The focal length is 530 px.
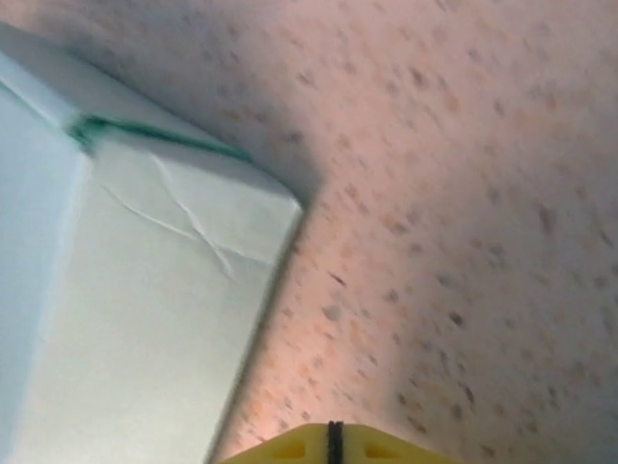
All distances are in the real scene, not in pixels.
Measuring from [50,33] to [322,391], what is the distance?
0.157 meters

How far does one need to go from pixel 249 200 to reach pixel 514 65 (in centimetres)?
5.5

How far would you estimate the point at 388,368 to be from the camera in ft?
0.334

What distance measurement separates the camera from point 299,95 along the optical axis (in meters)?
0.117

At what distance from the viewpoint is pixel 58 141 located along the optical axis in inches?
3.95

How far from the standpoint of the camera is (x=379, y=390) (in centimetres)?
10.3

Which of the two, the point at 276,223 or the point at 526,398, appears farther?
the point at 276,223

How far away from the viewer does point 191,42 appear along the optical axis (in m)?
0.141

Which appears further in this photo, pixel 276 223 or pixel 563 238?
pixel 276 223

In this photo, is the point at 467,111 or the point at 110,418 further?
the point at 110,418

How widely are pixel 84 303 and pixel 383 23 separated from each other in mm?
80

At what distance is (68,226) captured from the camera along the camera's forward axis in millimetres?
99

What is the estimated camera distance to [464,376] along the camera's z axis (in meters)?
0.092

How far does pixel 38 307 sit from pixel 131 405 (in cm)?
2.9

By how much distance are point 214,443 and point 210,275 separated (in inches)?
1.80

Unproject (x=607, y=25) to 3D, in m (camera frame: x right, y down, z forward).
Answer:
(0.045, -0.031, 0.080)

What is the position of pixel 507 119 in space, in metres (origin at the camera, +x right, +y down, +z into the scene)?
(0.034, -0.019, 0.089)

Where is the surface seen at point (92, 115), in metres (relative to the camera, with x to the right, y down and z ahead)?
(-0.040, -0.022, 0.101)

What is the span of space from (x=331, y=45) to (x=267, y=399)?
0.080m

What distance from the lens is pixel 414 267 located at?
0.099 meters

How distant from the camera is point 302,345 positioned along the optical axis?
11.5 cm
